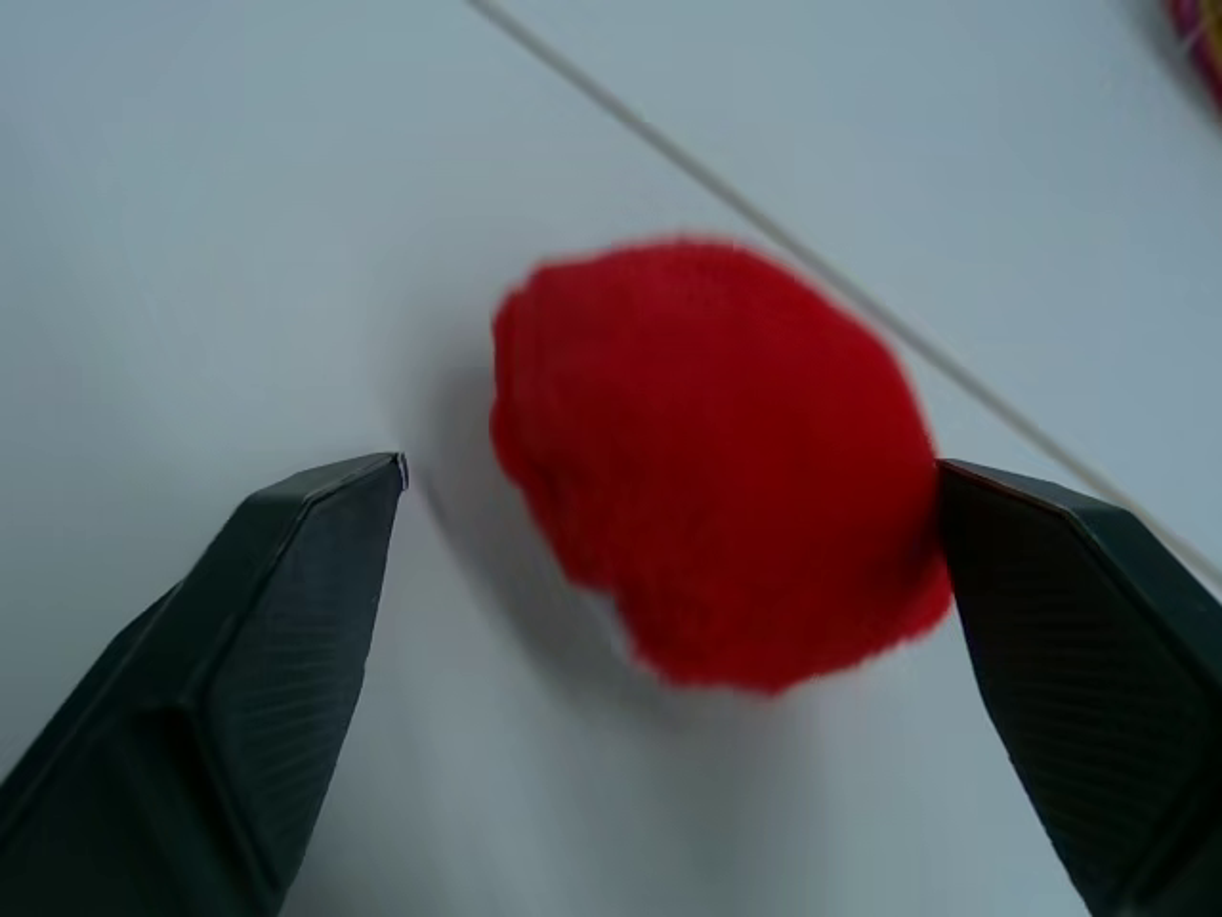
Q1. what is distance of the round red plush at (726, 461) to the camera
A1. around 86 mm

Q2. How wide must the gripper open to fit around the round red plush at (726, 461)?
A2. around 50 mm

